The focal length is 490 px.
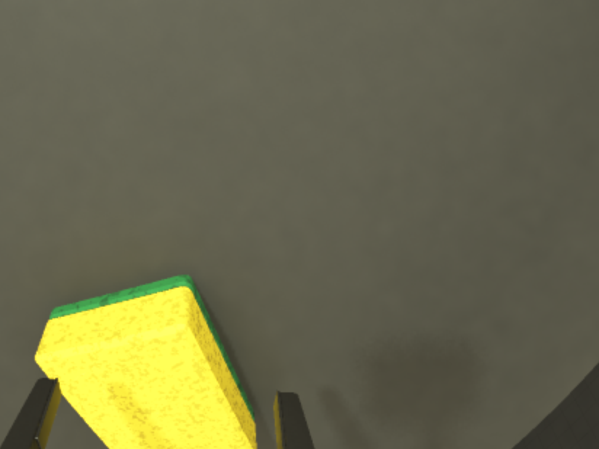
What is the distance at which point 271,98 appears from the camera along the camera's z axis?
5.56 inches

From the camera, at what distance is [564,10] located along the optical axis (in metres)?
0.140

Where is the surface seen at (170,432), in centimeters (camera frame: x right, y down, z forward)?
(-4.8, 8.3, 17.6)

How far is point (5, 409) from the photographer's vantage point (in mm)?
200

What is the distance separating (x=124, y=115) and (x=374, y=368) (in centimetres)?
15.3

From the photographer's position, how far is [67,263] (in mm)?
160

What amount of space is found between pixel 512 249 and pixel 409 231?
0.051 m

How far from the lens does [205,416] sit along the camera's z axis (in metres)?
0.172

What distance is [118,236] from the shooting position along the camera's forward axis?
6.20 inches

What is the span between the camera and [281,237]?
0.168m

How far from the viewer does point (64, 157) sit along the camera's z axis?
13.9 cm

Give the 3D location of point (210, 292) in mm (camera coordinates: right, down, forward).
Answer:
(-33, 25, 176)

